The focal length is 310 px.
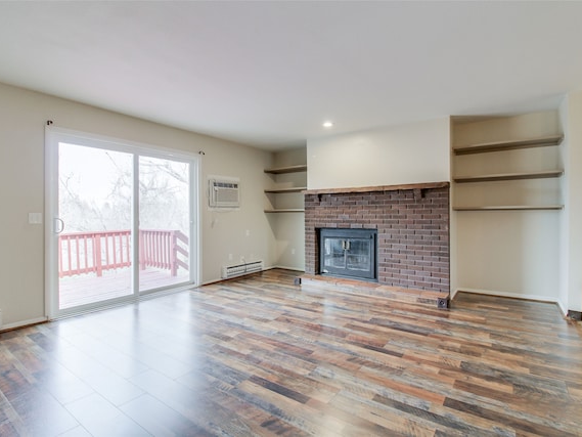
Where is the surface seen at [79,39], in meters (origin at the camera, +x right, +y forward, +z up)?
(-1.57, 2.25, 1.33)

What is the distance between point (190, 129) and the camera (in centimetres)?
474

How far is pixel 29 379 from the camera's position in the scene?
7.10ft

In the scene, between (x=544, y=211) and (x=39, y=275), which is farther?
(x=544, y=211)

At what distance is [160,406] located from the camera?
6.11 ft

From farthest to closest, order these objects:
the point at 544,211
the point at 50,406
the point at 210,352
the point at 544,211
the point at 210,352
the point at 50,406

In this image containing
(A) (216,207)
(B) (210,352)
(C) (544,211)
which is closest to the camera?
(B) (210,352)

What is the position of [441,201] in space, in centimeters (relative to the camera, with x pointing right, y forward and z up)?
(199, 409, 23)

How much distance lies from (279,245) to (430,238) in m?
3.21

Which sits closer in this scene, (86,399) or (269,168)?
(86,399)

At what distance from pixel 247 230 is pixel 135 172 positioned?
2320 mm

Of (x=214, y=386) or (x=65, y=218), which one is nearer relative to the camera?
(x=214, y=386)

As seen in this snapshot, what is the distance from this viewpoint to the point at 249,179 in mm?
5971

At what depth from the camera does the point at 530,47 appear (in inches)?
96.3

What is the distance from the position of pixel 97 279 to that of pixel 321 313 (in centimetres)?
294

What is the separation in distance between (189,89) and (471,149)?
3816 mm

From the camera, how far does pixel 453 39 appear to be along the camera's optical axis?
2314 millimetres

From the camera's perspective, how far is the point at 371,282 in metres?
4.54

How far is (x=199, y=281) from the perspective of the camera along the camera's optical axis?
4982 millimetres

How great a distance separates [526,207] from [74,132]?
5.59 m

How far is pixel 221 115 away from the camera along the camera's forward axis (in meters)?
4.03

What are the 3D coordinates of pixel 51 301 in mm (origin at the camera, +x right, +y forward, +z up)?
(-2662, 3368, -921)

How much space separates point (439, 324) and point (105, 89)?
4288 mm
